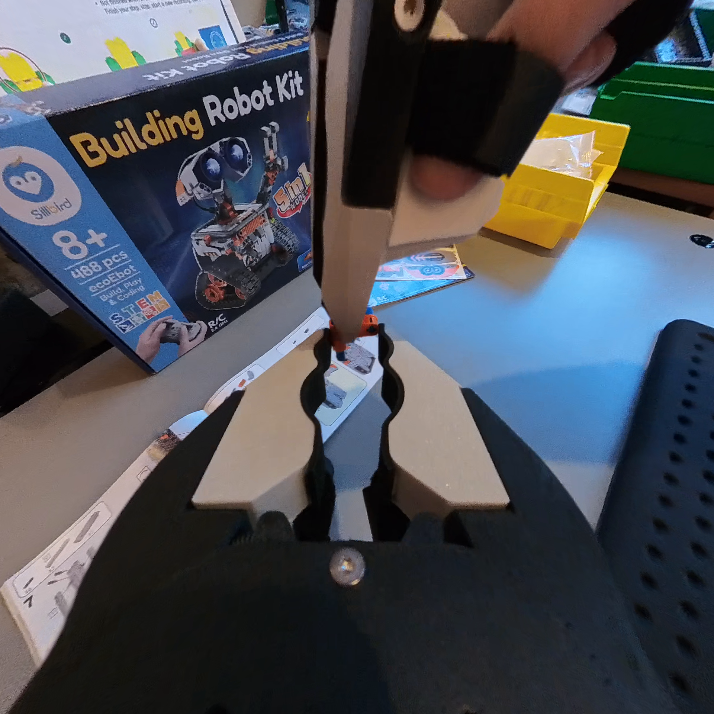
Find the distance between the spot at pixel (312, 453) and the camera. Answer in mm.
74 mm
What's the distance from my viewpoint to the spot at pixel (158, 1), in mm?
293 mm
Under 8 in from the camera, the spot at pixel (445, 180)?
yes
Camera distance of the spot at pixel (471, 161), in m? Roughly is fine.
0.08 m
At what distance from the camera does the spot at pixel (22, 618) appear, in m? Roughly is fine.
0.21 m
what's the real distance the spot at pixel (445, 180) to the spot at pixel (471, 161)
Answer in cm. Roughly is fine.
1 cm
